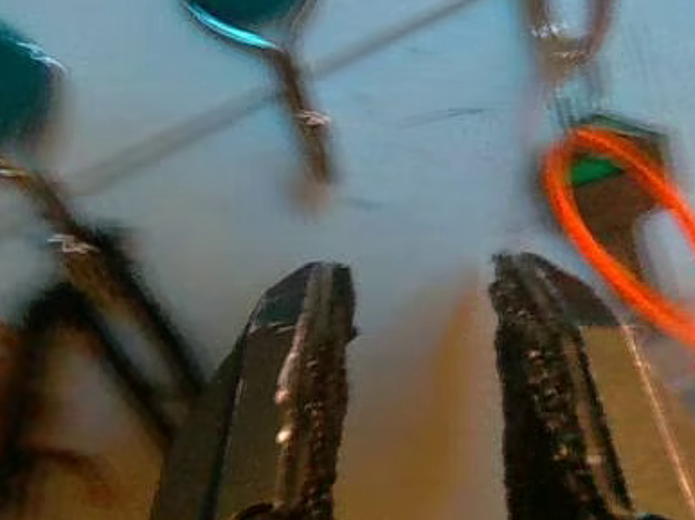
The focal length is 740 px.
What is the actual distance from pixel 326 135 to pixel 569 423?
2.35 inches

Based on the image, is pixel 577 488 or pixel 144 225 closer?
pixel 577 488

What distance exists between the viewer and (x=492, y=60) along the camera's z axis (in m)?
0.117

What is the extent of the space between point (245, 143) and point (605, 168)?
6.1 centimetres

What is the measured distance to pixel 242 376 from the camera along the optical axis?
8.1 cm

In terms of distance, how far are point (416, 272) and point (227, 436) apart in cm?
5.6

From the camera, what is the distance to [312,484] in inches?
3.00

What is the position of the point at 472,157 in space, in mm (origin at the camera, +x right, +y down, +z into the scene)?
(21, -17, 121)

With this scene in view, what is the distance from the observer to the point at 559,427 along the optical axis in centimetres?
7.7

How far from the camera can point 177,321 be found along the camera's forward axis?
119 mm

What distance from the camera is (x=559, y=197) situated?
125mm

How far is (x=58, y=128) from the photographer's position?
108 millimetres

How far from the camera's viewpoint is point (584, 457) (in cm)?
7.2

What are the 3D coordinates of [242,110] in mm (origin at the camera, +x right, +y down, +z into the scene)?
(-16, -23, 112)

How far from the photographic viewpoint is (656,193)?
0.417 ft

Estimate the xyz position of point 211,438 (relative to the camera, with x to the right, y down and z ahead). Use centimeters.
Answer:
(-1.4, 1.8, 7.6)

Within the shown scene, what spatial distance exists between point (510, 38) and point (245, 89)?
0.143 feet

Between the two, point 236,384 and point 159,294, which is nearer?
point 236,384

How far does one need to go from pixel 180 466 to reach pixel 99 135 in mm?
57
